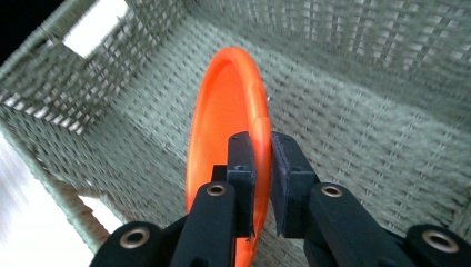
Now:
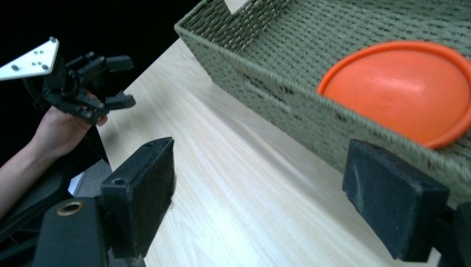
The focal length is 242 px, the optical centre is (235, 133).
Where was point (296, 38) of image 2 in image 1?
[181, 83]
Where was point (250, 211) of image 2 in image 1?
out of view
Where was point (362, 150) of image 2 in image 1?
on the gripper
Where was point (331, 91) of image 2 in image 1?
hidden
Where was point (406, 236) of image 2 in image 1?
on the gripper
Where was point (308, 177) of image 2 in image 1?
out of view
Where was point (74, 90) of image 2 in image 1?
out of view
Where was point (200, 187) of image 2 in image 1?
out of view
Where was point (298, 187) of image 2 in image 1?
out of view
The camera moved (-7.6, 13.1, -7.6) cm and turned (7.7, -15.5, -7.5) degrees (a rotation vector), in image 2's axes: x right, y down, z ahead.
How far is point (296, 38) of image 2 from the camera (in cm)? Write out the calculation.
In image 1: (181, 83)
Lens distortion: small
Corrected for the turn = (181, 83) rotated by (-7.7, 15.5, 7.5) degrees = (252, 115)
Parallax in y = 115 - 38 = 77 px
Pixels from centre = 115 - 133 = -18 px
Depth = (focal length × move down - pixels from centre × move ahead) / parallax = (242 × 13.1 - (-18) × (-7.6)) / 77 = (3170.2 - 136.8) / 77 = 3033.4 / 77 = 39.4 cm
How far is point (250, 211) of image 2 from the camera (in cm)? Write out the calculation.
In image 1: out of view, so can't triangulate
Depth ≈ 28.3 cm
